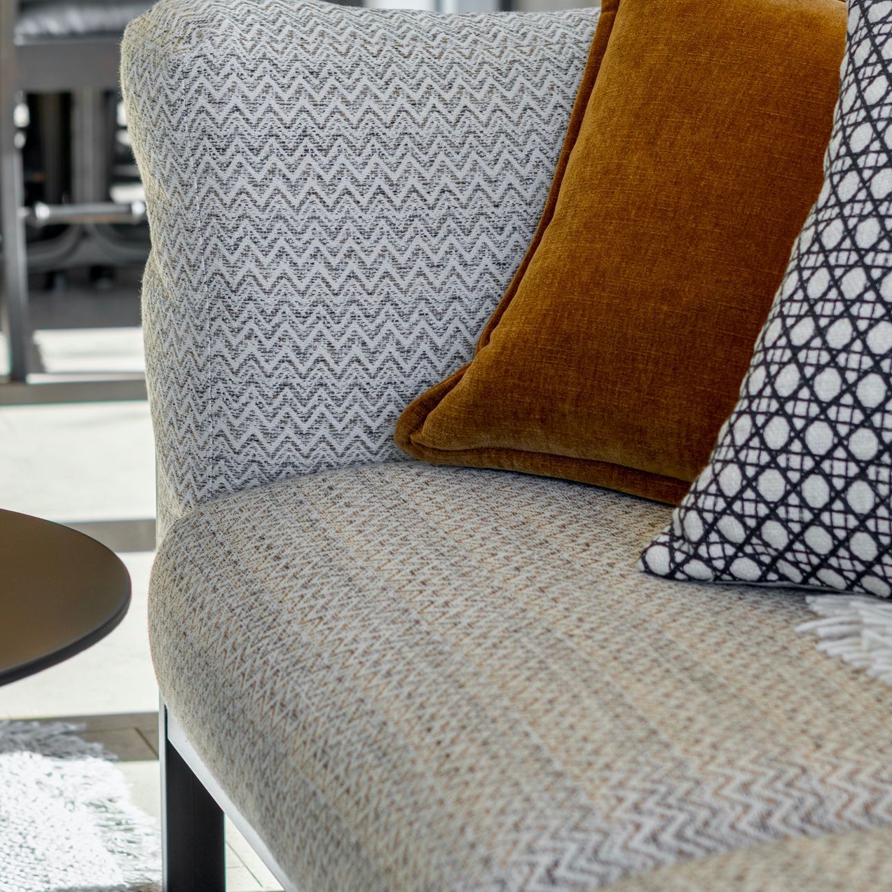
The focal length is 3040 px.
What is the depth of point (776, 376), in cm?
188.3
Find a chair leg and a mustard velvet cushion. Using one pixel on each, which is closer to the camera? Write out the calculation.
Chair leg: at (12, 239), depth: about 419.5 cm
Mustard velvet cushion: at (654, 228), depth: about 209.2 cm
Depths: 209.2 < 419.5
Answer: mustard velvet cushion
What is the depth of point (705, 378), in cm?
205.9
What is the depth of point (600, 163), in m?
2.146
